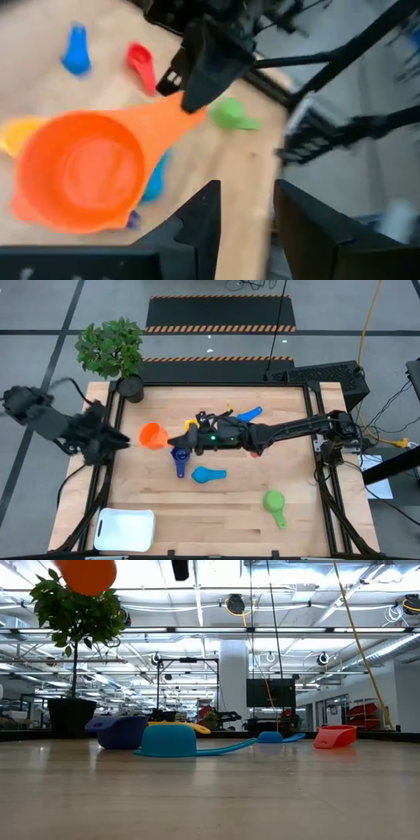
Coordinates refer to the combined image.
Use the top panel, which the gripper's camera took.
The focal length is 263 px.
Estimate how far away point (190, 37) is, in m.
0.248
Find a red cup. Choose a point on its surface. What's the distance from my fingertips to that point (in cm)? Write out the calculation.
Where the fingertips would meet: pixel (245, 194), depth ≈ 11.0 cm
Red cup: pixel (141, 64), depth ≈ 62.4 cm
Ahead = object depth - fingertip depth = 62.4 - 11.0 = 51.4 cm
Right of the fingertips ≈ -20.0 cm
Down from the fingertips ≈ -21.9 cm
Distance = √(ahead² + right² + down²) = √(51.4² + (-20.0)² + (-21.9)²) = 59.3 cm
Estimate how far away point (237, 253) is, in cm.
54.2
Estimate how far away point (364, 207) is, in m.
2.280
